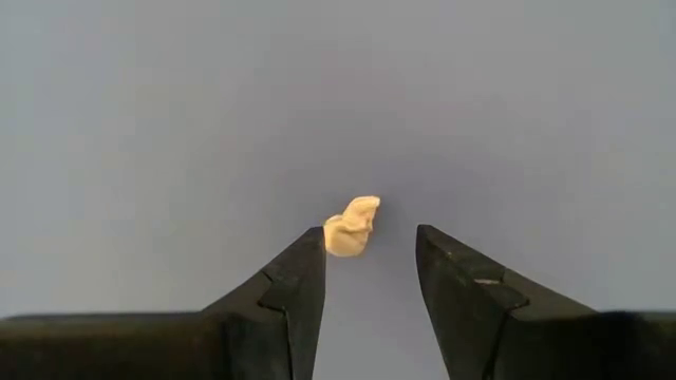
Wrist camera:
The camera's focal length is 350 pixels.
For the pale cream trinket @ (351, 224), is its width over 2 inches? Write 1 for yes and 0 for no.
0
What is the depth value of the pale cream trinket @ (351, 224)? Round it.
The distance from the camera to the pale cream trinket @ (351, 224) is 0.12 metres.
